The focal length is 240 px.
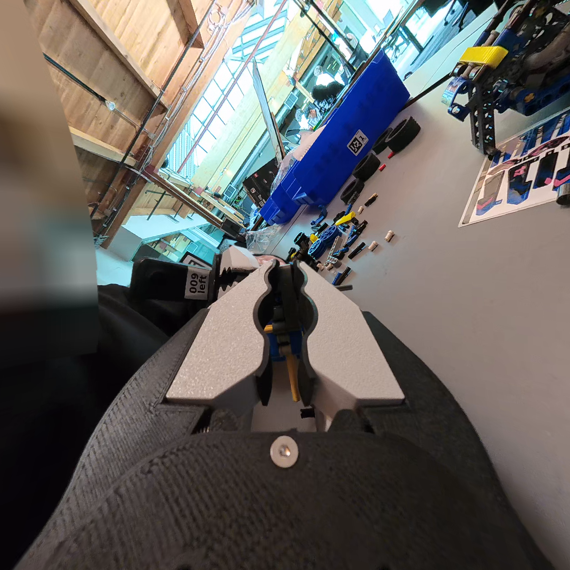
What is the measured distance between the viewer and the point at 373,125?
0.49m

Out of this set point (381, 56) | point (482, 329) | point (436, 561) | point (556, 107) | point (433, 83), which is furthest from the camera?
point (381, 56)

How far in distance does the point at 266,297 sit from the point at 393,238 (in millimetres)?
178

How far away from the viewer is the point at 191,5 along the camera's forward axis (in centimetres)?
344.9

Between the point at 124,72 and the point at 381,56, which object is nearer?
the point at 381,56

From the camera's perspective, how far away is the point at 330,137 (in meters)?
0.48

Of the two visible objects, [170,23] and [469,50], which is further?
[170,23]

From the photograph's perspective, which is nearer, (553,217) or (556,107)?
(553,217)

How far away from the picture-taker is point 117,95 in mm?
3578

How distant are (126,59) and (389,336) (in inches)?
180.26

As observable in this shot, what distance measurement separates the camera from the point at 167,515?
0.04 meters

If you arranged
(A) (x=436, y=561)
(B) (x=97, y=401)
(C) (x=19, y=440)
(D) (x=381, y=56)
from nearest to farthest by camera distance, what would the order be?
(A) (x=436, y=561)
(C) (x=19, y=440)
(B) (x=97, y=401)
(D) (x=381, y=56)

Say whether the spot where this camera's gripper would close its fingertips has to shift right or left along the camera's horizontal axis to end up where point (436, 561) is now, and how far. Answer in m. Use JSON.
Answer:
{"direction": "right", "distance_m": 0.024}

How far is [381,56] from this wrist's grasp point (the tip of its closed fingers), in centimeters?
54.2

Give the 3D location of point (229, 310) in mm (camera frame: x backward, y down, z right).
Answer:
(-93, 10, -21)

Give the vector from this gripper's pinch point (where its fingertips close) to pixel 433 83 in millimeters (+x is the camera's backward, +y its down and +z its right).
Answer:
(-265, -338, 259)

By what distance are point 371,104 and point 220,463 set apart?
607 millimetres

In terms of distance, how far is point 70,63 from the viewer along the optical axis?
8.899 feet

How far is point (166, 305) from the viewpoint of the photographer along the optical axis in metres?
0.42

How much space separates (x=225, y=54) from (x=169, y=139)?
1.86 meters

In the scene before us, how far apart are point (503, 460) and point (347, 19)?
617.0cm

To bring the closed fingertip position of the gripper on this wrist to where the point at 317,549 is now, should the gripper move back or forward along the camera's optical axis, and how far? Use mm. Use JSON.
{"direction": "back", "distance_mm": 115}

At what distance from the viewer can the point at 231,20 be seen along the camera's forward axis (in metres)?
4.20

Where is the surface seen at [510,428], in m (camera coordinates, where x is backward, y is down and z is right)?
(-0.089, 0.054, 0.084)

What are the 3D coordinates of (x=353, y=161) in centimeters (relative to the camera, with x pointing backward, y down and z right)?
(-50.5, -26.1, 14.4)

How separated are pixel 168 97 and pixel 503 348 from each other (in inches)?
234.89

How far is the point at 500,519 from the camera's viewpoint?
44mm
